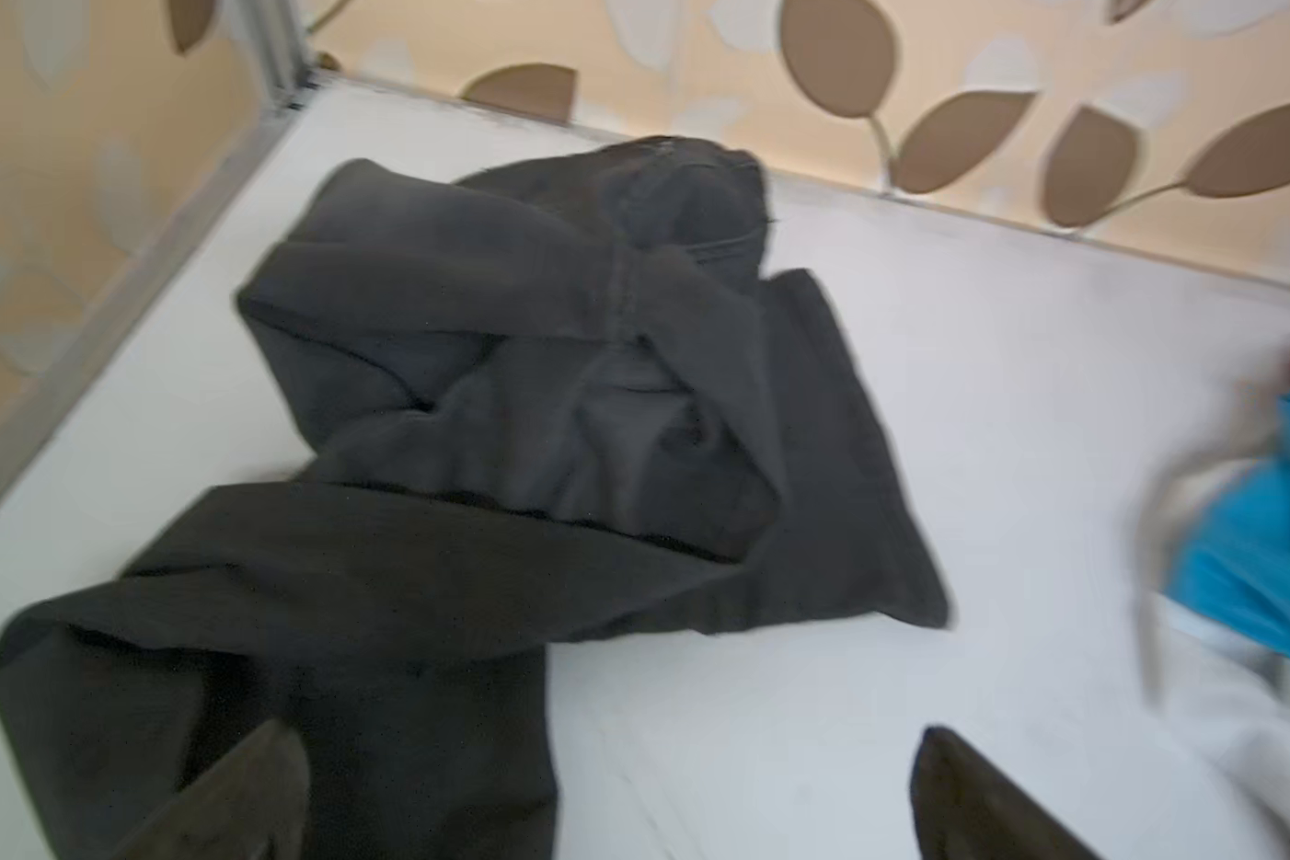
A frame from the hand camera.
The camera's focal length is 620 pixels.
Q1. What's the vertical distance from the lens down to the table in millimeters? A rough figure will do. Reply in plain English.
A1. It's 283 mm up.

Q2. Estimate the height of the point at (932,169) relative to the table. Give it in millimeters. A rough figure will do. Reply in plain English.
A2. It's 21 mm up.

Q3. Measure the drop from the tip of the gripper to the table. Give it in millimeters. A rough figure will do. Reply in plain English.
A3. The tips are 177 mm up.

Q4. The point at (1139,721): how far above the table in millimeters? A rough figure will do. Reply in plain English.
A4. It's 0 mm up.

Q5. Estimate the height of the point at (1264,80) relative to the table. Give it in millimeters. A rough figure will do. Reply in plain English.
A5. Its height is 121 mm.

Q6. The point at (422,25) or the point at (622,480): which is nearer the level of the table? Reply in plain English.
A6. It's the point at (422,25).

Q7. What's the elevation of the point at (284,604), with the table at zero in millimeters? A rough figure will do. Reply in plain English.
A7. It's 56 mm up.

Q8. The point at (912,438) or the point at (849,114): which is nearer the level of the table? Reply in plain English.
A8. The point at (912,438) is lower.

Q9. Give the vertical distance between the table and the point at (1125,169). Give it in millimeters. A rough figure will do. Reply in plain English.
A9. It's 50 mm up.

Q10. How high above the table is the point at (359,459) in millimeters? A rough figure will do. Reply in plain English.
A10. It's 54 mm up.

